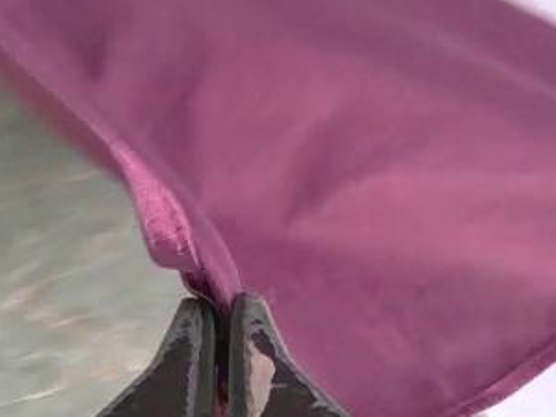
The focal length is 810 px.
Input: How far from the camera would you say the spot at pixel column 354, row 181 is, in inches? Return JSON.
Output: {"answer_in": 12.5}
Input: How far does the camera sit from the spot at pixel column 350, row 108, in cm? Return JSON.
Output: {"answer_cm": 33.0}
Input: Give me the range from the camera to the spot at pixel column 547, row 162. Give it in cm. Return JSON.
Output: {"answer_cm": 34.9}
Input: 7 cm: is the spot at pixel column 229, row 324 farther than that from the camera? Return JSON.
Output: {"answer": true}
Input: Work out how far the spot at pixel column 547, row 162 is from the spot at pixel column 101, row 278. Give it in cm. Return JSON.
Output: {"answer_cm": 26.6}
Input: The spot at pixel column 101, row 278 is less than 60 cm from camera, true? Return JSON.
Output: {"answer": true}
